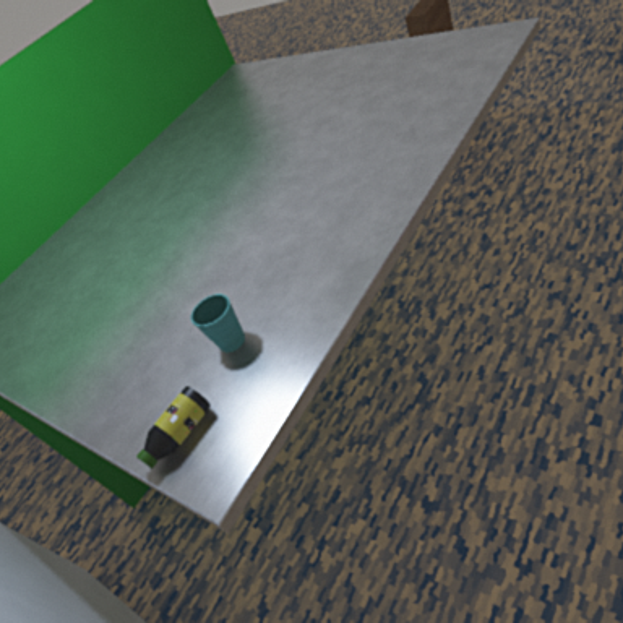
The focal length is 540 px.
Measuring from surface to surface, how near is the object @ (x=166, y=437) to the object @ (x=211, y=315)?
approx. 9.1 centimetres
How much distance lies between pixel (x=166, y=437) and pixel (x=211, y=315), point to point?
approx. 22.5 centimetres
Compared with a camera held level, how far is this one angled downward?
approx. 42 deg
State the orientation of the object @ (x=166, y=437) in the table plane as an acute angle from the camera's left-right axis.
approx. 54 deg
